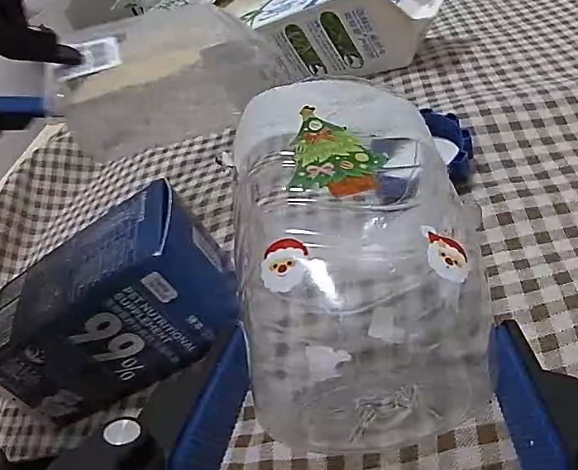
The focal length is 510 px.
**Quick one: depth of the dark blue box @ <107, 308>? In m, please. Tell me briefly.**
About 0.209 m.

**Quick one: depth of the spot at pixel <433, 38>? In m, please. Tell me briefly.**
About 0.379 m.

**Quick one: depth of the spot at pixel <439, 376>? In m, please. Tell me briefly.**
About 0.110 m.

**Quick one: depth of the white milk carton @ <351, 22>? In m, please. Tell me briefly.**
About 0.342 m.

